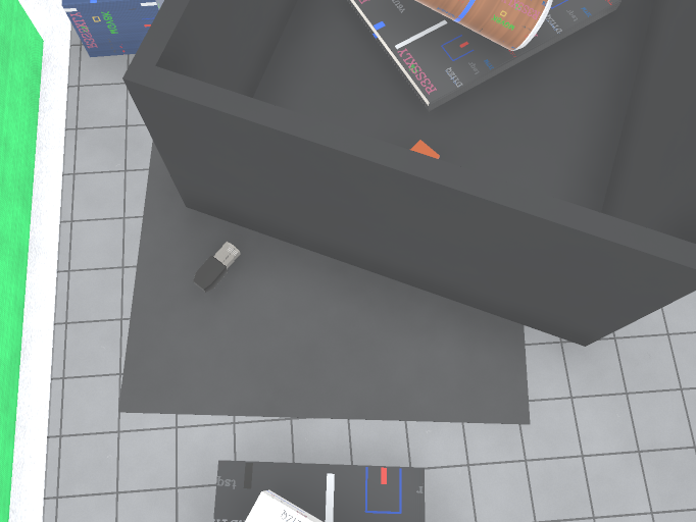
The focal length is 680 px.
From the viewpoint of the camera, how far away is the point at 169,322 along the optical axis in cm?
47.2

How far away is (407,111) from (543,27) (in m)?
0.130

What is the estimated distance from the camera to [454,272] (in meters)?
0.431

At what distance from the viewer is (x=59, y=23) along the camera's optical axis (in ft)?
4.664

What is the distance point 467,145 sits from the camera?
0.519 metres

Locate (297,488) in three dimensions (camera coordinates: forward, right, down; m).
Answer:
(0.413, -0.030, 0.137)

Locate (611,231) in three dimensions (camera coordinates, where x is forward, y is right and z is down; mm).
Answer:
(321, 123, -14)

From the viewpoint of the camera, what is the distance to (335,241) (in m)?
0.454

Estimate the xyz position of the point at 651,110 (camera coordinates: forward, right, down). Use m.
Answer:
(0.468, 0.206, -0.102)

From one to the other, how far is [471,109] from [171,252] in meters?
0.251

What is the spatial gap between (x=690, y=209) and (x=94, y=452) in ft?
1.251

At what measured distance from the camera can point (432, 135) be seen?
0.521 meters

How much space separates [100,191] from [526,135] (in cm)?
32.3

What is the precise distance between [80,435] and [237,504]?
0.120m

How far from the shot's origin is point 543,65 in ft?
1.782

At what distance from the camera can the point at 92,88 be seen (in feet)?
1.727

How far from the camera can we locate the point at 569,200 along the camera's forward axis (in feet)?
1.668

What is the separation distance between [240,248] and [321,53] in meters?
0.173
